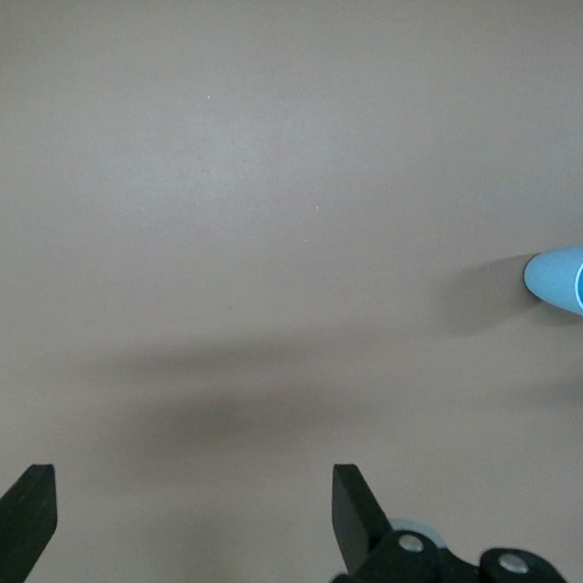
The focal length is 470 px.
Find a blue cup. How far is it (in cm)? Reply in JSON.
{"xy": [573, 282], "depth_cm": 46.8}
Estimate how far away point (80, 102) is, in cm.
54.1
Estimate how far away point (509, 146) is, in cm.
54.2
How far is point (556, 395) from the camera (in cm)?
58.4
